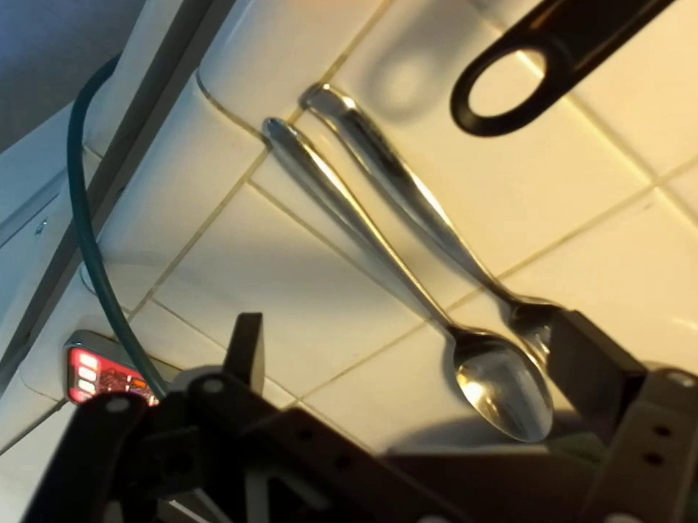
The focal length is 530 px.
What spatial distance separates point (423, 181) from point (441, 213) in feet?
0.048

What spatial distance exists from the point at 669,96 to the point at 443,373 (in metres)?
0.161

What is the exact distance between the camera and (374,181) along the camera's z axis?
0.212m

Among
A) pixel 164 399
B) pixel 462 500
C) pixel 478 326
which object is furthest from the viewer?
pixel 478 326

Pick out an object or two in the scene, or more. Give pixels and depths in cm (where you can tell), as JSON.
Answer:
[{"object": "shiny metal spoon", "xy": [499, 385], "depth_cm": 25.9}, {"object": "lit phone", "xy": [91, 370], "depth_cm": 33.5}, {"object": "green cable", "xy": [91, 253]}]

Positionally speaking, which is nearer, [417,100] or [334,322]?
[417,100]

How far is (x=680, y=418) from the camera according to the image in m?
0.099

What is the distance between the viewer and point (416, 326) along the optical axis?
0.859 feet

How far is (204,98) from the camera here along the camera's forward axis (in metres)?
0.205

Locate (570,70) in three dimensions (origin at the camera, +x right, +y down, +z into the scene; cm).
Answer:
(5.3, -4.6, 13.3)

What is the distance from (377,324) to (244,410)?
0.547 ft

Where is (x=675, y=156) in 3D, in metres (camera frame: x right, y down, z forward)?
(0.108, -0.035, 0.186)

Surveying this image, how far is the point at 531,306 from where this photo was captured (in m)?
0.235

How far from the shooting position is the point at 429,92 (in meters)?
0.187

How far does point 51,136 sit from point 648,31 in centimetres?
78.6

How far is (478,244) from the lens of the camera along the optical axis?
224 mm

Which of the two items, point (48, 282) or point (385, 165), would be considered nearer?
point (385, 165)

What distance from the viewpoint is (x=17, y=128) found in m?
1.421
